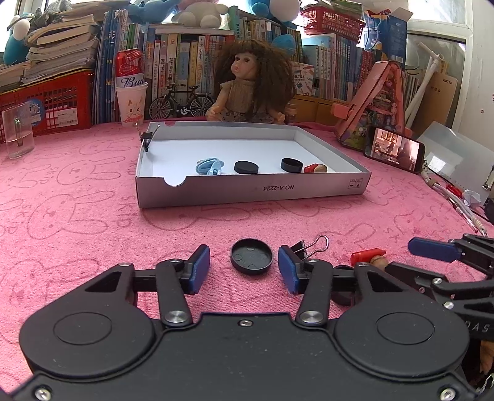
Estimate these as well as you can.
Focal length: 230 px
Q1. If someone meant to list the loose black cap at (252, 256) and the phone from left to right but mistakenly went right to left, which would they name first, the loose black cap at (252, 256) or the phone?
A1. The phone.

Q2. For a grab at the centre of this view, which way should the robot correct to get the phone, right or left?
A2. Right.

Q3. To drag a selection box from the center of the loose black cap at (252, 256) to the center of the phone in top-origin pixel coordinates, would the y displacement be positive or negative?
A3. Negative.

Q4. Suppose the image is rotated 180 degrees. Which of the loose black cap at (252, 256) or the doll would end up nearer the top edge?
A4. The loose black cap.

Q5. Applying a synthetic depth-of-field filter focused right near the lens, which would lose less detail, the loose black cap at (252, 256) or the phone?
A5. The loose black cap.

